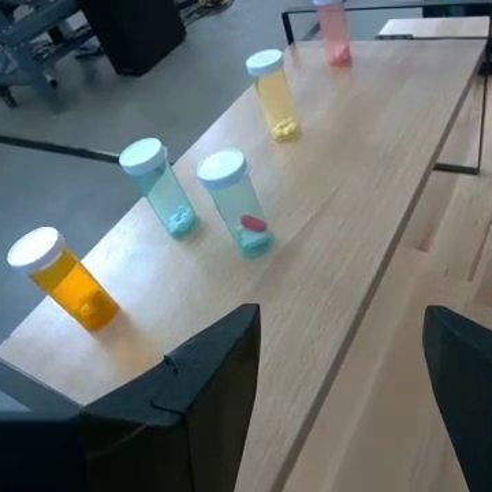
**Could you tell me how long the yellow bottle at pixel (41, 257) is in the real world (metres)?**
0.065

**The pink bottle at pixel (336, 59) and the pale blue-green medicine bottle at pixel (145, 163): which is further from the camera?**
pink bottle

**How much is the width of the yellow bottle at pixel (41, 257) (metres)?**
0.023

